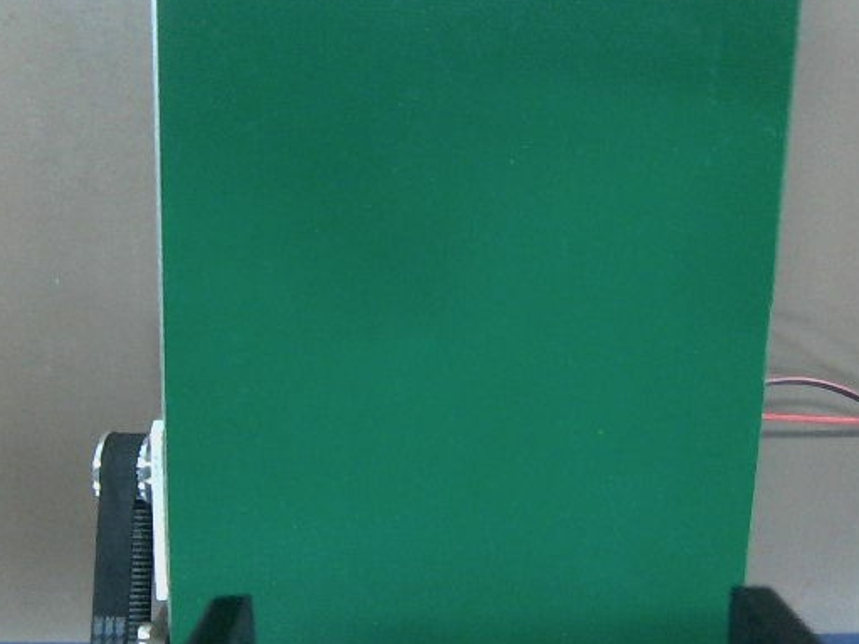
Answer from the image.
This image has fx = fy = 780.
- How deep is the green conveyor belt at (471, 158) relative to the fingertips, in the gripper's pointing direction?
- To be level with the green conveyor belt at (471, 158), the gripper must still advance 1.3 inches.
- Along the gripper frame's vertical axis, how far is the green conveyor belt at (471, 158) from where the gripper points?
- The TCP, moving up or down in the tool frame to center on the green conveyor belt at (471, 158), needs to go 3.7 inches up.
